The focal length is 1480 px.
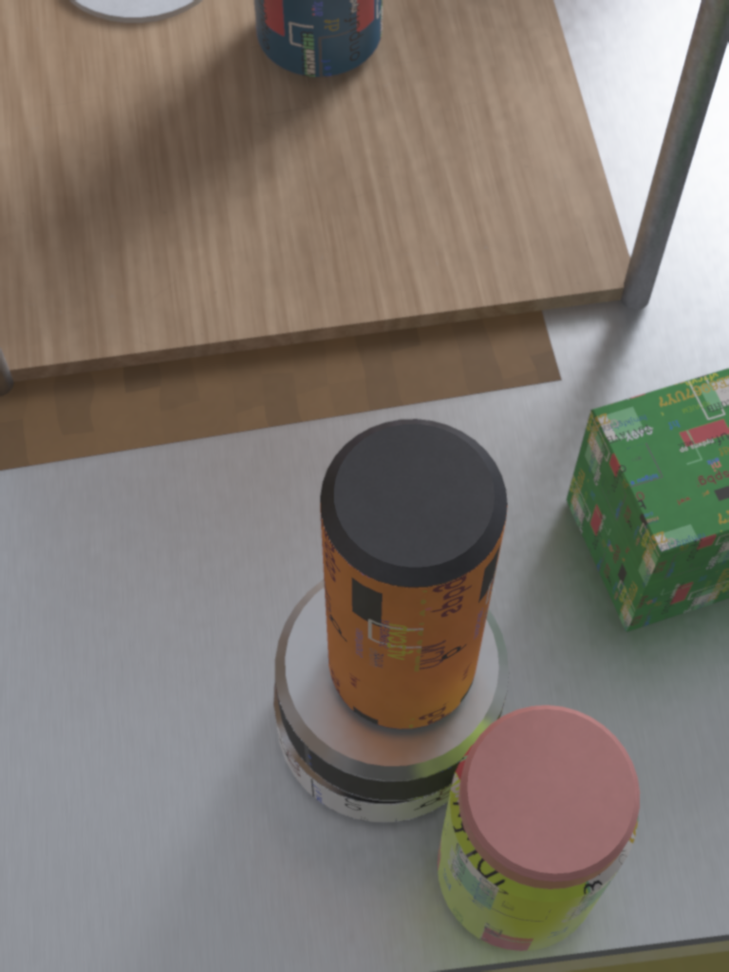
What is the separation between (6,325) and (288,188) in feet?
0.485

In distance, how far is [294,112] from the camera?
72.7 cm

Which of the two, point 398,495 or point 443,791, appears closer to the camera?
point 398,495

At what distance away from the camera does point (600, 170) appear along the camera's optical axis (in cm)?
71.1

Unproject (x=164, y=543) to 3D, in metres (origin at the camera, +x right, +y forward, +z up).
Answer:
(-0.085, 0.632, -0.024)

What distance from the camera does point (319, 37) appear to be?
70.6 centimetres

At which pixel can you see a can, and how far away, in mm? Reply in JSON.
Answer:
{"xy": [409, 568], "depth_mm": 404}

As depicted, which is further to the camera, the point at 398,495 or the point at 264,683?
the point at 264,683

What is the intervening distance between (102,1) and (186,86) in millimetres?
70

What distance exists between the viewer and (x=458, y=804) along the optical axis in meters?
0.483

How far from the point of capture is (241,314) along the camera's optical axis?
673 millimetres

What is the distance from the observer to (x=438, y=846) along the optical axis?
574 mm

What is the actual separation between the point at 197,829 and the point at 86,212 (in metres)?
0.297

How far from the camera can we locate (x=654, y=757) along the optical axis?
590 millimetres

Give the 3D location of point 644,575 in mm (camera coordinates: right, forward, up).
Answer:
(107, 569, -34)

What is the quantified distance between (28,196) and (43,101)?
0.058 meters

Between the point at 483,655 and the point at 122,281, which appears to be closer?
the point at 483,655

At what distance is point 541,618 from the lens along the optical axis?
0.617m
